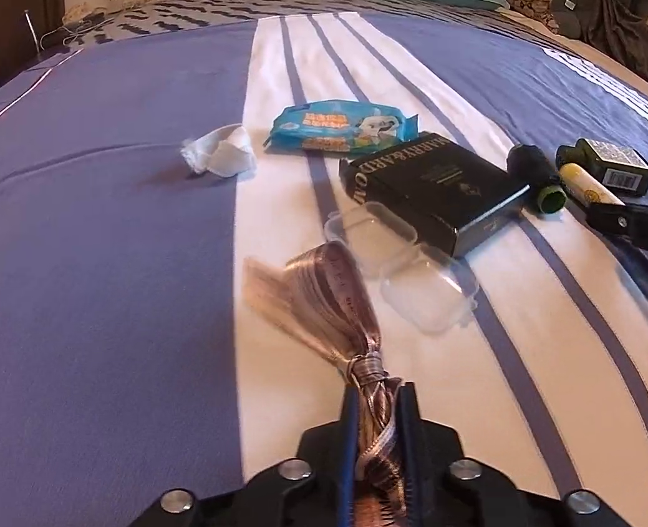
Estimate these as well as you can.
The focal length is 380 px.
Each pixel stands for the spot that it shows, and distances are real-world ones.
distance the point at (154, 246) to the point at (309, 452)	129 mm
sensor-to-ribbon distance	135 mm
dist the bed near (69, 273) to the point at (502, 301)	205 mm
